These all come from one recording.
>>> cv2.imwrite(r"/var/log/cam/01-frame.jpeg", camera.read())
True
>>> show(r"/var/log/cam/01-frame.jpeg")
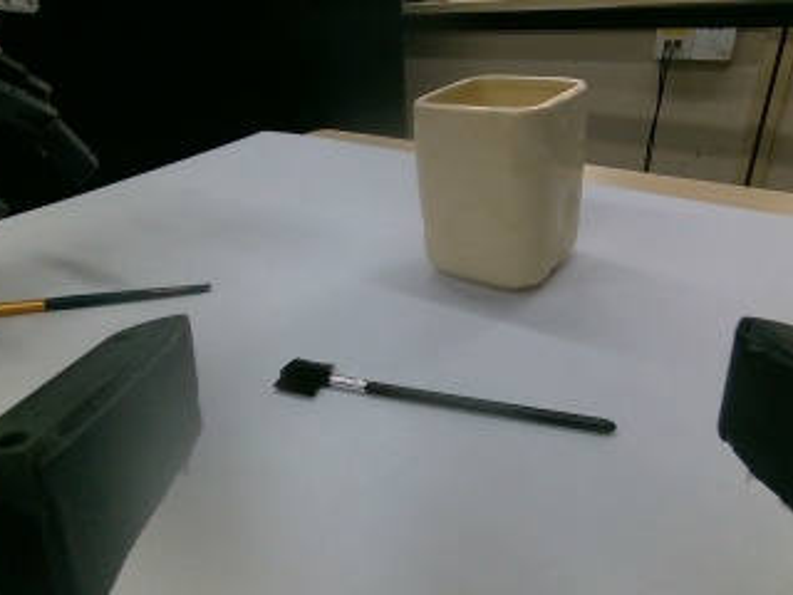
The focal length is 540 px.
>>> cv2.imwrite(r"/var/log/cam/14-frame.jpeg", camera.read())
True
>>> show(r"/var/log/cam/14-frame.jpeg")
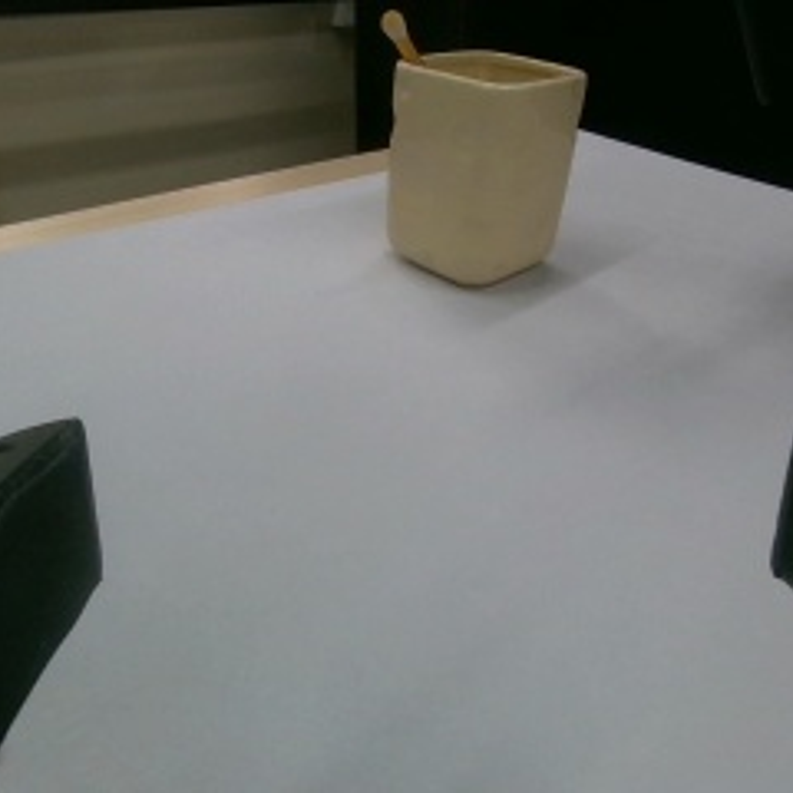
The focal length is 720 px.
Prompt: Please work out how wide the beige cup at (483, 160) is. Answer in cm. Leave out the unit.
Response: 10.1

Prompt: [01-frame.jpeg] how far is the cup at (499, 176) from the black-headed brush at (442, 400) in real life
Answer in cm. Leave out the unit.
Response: 12.1

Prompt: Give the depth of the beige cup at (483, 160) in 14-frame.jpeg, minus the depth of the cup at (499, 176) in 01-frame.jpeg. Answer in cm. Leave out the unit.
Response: 7.6

